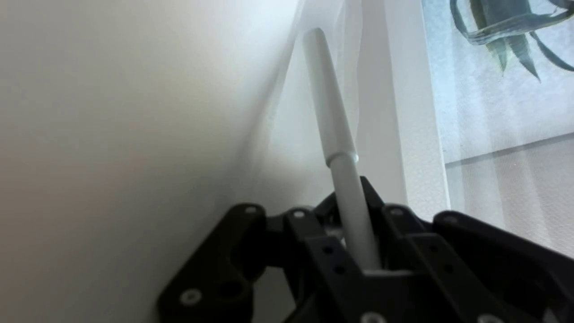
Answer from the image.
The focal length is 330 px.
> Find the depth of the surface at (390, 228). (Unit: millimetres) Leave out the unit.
117
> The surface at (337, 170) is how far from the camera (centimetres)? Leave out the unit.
14.6
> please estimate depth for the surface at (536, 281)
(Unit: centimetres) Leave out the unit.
9.6
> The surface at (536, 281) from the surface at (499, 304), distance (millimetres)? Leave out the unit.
33
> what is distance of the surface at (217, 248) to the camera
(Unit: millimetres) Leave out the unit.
104
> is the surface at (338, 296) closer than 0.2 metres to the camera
yes
